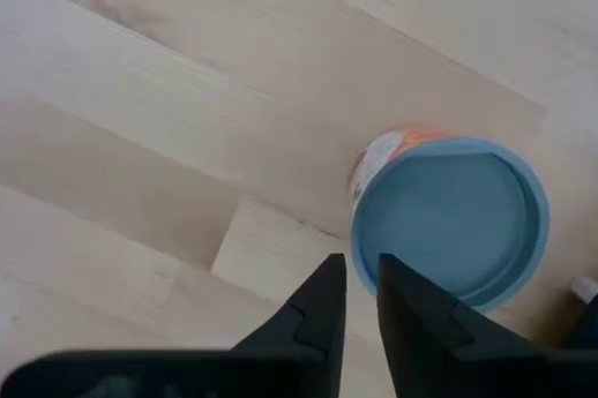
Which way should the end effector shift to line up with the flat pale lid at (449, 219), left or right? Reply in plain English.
Right, I think.

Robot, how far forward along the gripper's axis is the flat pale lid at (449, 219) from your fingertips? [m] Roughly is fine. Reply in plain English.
0.02 m in the pointing direction.

